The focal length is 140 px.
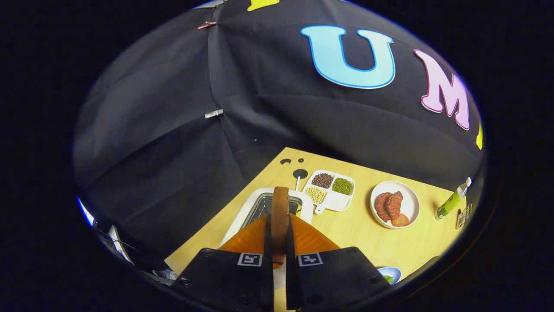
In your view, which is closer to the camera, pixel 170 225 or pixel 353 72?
pixel 353 72

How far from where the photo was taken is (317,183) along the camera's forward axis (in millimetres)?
448

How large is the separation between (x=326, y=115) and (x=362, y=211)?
40.2 centimetres

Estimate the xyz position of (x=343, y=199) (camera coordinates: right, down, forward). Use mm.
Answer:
(184, 129, 382)

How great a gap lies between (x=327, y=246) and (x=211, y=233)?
0.40 meters

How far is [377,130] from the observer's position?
1.375 feet

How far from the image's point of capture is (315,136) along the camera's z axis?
0.58m

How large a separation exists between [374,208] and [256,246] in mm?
399

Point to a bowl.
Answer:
(391, 274)

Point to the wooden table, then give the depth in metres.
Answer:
(368, 242), 0.259 metres

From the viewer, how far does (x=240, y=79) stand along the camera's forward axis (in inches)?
21.26

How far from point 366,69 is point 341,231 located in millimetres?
561

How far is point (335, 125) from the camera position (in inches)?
19.73

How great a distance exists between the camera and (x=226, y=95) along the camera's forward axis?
23.36 inches

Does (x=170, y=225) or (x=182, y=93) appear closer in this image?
(x=182, y=93)

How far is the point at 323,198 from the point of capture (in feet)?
1.31

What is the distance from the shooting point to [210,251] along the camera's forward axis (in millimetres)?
64

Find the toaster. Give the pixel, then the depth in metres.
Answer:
(249, 208), 0.221 metres

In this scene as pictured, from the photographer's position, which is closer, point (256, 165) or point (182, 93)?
point (182, 93)

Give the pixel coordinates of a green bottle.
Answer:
(452,202)

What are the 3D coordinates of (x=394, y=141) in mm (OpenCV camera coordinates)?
(422, -89, 399)
